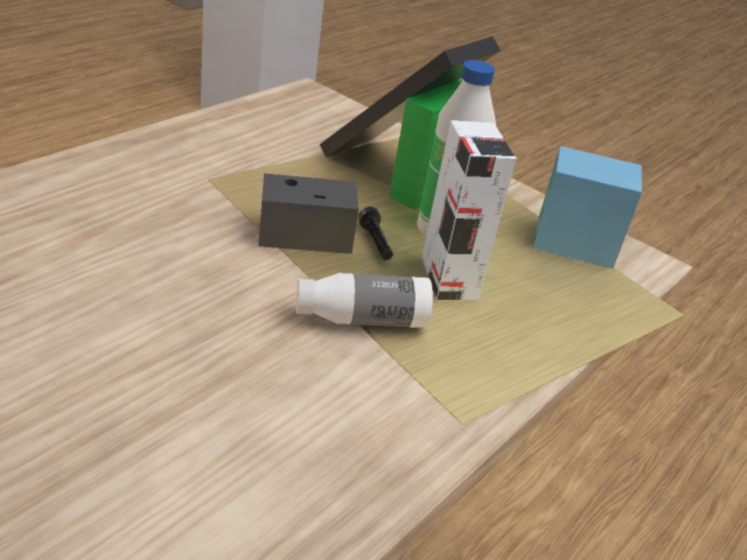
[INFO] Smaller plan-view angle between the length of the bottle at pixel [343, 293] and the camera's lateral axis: 6 degrees
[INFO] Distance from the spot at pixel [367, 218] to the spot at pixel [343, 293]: 16.7 cm
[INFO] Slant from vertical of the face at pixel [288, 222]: 0 degrees
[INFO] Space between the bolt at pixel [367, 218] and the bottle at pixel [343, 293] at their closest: 6.4 cm
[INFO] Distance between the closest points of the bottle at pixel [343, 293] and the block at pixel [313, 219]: 8.0 cm
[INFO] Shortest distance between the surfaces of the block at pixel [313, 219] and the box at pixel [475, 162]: 7.0 cm
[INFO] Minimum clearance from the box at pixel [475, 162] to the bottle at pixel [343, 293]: 2.3 cm
